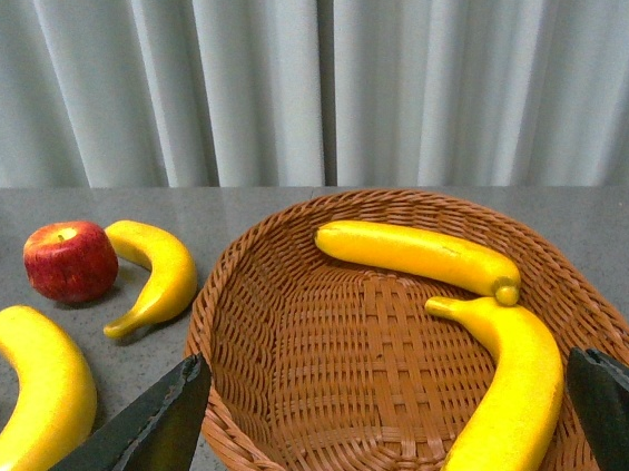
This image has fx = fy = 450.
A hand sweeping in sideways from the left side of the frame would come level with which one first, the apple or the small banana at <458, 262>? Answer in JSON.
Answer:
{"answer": "the apple"}
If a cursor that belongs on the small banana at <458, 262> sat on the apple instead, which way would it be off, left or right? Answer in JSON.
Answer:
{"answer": "left"}
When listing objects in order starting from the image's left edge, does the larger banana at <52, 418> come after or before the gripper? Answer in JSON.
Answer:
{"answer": "before"}
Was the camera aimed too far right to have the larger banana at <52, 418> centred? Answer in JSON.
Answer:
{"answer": "yes"}
